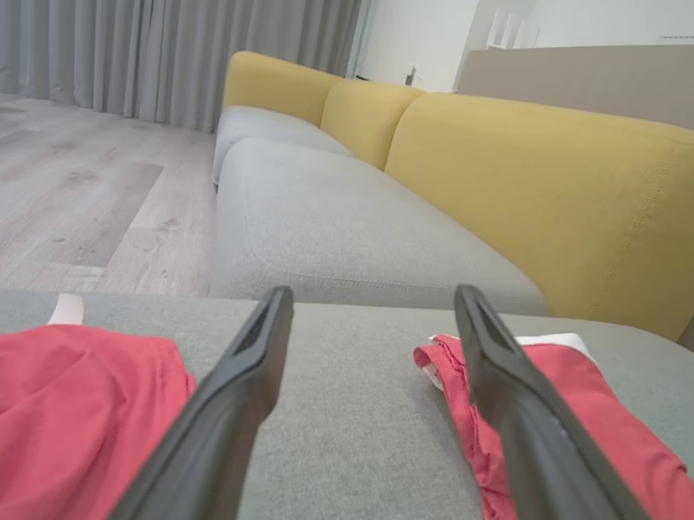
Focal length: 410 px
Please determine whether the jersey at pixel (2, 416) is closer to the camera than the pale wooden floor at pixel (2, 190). Yes
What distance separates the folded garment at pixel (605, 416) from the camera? 26.3 centimetres
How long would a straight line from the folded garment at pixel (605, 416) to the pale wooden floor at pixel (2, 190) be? 177.3 centimetres
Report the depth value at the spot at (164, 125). 321.6 centimetres
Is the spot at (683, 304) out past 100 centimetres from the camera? No
